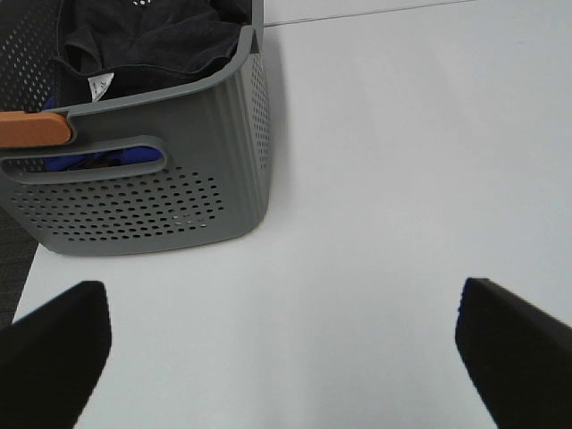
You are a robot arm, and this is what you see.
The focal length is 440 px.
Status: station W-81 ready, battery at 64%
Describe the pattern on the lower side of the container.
It has rows of small holes all over it.
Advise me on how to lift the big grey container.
Hold it firmly by its handles or rim on opposite sides and keep it level so the contents stay inside.
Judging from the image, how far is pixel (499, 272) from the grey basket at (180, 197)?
28 centimeters
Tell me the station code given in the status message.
W-81
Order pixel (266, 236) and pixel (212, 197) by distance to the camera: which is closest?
pixel (212, 197)
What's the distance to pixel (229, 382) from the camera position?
35 centimeters
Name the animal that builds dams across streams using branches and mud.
The beaver
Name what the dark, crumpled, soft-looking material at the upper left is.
Black cloth, possibly clothing
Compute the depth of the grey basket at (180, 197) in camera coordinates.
37 centimeters
